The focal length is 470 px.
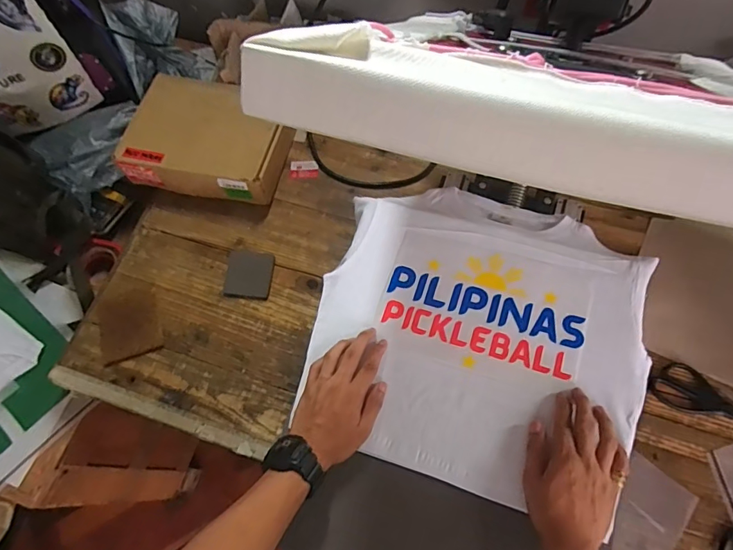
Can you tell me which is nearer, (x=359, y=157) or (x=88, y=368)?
(x=88, y=368)

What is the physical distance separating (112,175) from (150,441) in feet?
1.859

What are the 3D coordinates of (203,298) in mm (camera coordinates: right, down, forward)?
(-271, 39, 782)

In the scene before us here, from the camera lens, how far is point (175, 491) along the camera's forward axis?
1201mm

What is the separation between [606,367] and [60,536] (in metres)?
1.509

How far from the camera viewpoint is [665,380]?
26.39 inches

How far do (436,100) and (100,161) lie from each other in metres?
0.832

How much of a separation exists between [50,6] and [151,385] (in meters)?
0.627

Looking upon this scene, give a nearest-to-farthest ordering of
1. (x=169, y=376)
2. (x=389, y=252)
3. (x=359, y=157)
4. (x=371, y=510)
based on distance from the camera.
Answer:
(x=371, y=510)
(x=389, y=252)
(x=169, y=376)
(x=359, y=157)

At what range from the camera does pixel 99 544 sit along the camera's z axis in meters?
1.346

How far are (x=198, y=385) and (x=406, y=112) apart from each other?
1.968 feet

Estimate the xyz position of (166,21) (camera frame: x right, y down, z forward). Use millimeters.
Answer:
(-424, -536, 994)

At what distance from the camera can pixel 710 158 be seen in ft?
0.766

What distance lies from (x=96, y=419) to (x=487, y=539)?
0.695 metres

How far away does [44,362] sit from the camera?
829mm

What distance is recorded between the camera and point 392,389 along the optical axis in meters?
0.576

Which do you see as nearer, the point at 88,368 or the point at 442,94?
the point at 442,94

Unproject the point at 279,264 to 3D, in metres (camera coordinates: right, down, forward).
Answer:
(-0.146, -0.018, 0.788)

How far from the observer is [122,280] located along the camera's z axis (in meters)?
0.799

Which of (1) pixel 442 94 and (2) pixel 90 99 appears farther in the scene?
(2) pixel 90 99

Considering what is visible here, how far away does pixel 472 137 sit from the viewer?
10.30 inches

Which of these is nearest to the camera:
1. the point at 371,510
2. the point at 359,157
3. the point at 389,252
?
the point at 371,510

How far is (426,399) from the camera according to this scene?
0.569 meters
